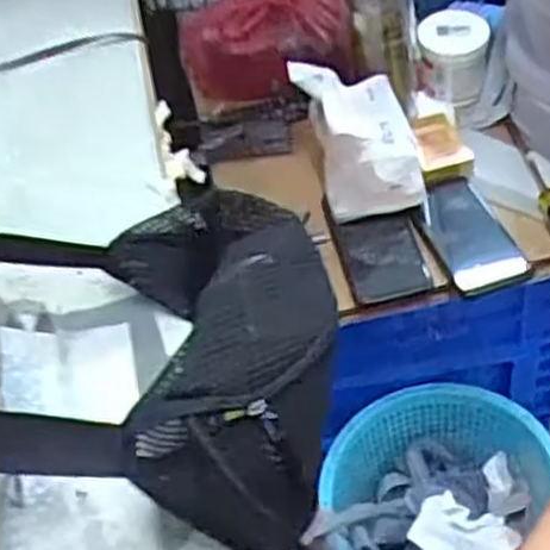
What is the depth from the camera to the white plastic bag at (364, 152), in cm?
92.7
